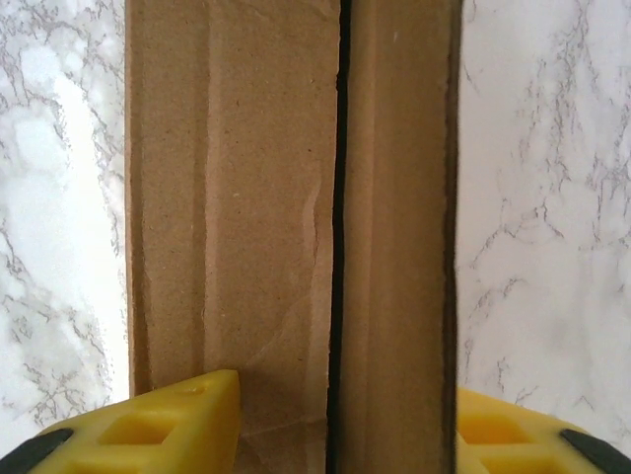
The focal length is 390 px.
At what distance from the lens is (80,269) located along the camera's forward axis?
0.233 m

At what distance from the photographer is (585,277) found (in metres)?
0.272

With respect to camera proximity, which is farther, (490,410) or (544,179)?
(544,179)

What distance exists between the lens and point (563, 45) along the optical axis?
26.3 centimetres

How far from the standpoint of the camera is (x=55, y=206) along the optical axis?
0.754 ft

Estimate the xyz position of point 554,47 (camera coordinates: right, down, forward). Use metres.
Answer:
(0.163, -0.131, 0.262)

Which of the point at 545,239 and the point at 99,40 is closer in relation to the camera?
the point at 99,40

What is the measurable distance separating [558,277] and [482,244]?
0.204 ft

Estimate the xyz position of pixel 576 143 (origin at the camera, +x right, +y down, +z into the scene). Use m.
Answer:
(0.181, -0.067, 0.267)

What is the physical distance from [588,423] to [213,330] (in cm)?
30.9

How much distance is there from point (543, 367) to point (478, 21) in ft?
0.792

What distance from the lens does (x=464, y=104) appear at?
0.843 ft

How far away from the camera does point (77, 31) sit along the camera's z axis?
227 millimetres

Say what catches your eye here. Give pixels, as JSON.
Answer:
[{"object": "box", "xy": [296, 227]}]

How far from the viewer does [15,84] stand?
0.736ft

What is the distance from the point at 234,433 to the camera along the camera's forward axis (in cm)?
8.7

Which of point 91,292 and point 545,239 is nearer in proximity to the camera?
point 91,292

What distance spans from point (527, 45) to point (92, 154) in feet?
0.953
